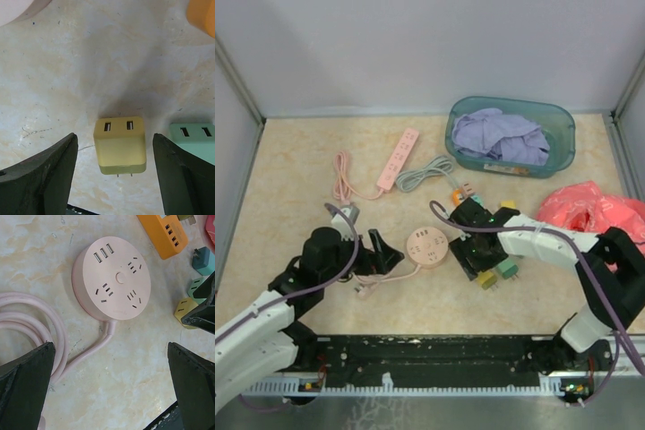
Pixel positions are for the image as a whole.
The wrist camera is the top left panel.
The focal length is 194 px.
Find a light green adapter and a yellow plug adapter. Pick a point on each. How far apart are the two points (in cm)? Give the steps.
Light green adapter: at (196, 140), depth ≈ 15.0 cm
Yellow plug adapter: at (119, 144), depth ≈ 14.9 cm
Offset in the image plane ≈ 6.0 cm
Depth offset = 15.0 − 14.9 = 0.1 cm
Distance = √(offset in the image plane² + depth offset²) = √(6.0² + 0.1²) = 6.0 cm
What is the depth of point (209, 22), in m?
0.10
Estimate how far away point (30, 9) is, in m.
0.10
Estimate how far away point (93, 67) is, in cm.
14.1
